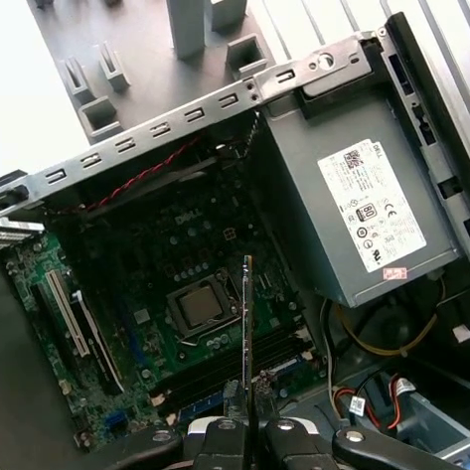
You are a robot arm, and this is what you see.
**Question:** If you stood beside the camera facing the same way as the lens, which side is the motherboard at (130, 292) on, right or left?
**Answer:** left

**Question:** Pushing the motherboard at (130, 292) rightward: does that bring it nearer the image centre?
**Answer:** yes

